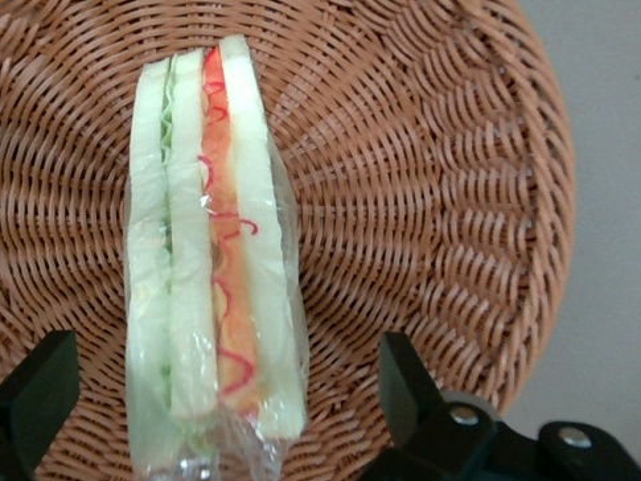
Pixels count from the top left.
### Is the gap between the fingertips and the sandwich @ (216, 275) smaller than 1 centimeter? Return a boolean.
False

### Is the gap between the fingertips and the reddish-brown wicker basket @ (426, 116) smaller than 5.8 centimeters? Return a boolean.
False

